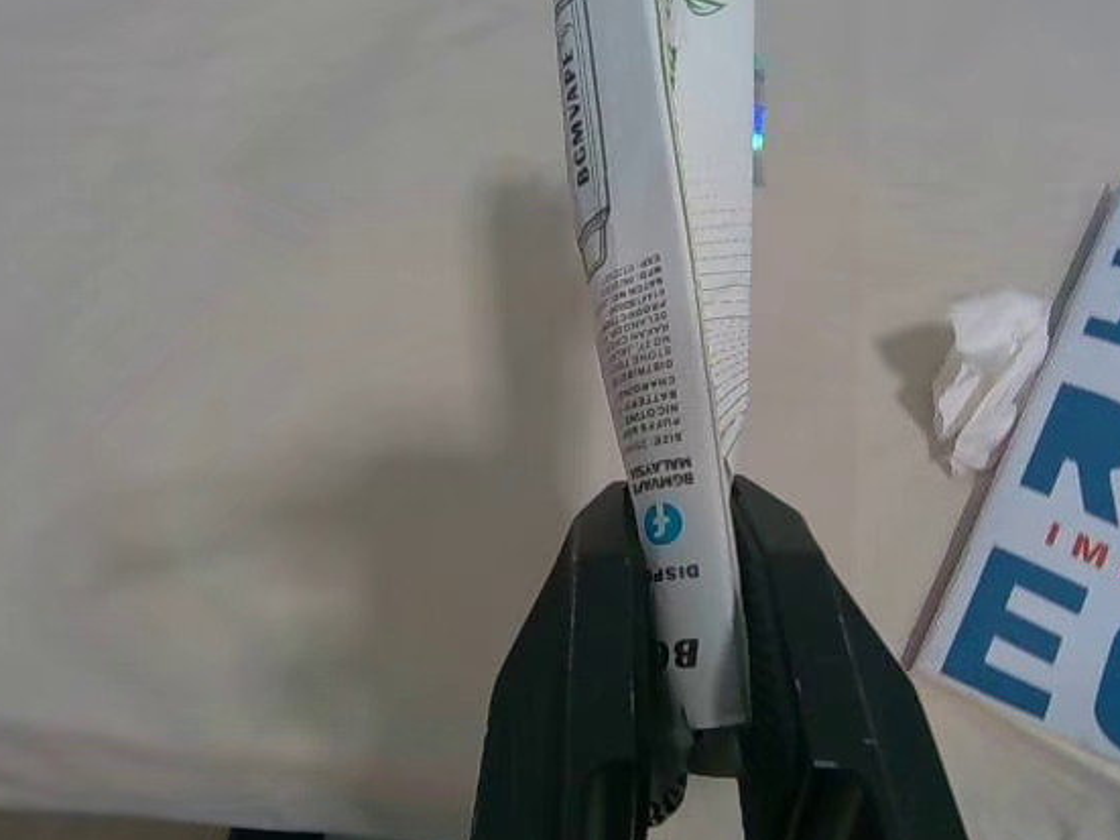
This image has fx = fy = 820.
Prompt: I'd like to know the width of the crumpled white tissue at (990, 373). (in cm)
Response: 3 cm

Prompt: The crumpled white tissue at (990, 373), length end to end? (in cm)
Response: 5 cm

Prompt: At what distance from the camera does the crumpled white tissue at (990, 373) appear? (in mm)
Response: 237 mm

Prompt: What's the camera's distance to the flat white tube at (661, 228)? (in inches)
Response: 4 in

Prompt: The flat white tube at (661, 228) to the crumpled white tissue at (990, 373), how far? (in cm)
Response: 18 cm

